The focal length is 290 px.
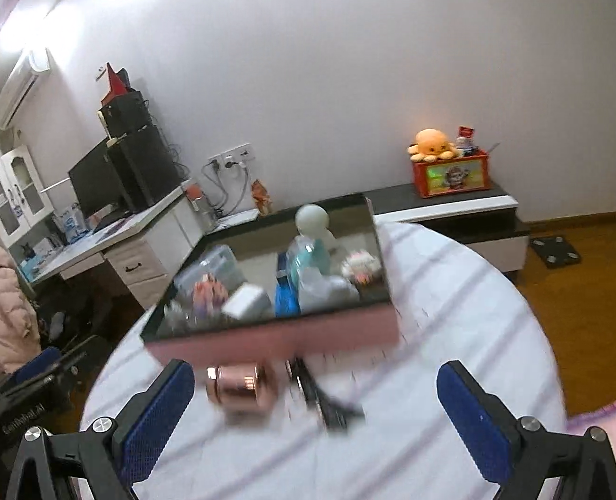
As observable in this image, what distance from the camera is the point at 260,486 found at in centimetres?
16.4

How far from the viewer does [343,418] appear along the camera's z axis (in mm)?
192

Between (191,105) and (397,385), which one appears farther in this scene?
(191,105)

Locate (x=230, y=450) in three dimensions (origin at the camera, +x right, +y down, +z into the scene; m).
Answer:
(-0.068, 0.168, 0.198)

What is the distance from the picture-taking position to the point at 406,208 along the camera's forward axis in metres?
1.12

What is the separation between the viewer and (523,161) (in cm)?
115.7

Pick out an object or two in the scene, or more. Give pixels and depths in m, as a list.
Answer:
- orange octopus (432, 143): 1.040 m
- low dark cabinet (451, 208): 1.031 m
- rose-gold cylinder (239, 387): 0.216 m

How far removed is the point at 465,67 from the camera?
1.00m

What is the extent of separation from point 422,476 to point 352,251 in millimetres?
296

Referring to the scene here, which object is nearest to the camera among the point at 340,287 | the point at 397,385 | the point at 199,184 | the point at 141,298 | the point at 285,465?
the point at 285,465

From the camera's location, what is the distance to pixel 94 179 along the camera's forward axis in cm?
134.5

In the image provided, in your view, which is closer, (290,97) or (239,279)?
(239,279)

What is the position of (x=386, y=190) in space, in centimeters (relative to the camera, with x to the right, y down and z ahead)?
(37.0, -28.9, 133.7)

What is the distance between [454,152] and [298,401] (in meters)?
1.17

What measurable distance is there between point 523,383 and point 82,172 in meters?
2.02

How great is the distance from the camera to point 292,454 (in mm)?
184

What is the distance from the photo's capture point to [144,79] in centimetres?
118.9

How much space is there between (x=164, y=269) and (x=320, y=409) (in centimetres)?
114.2
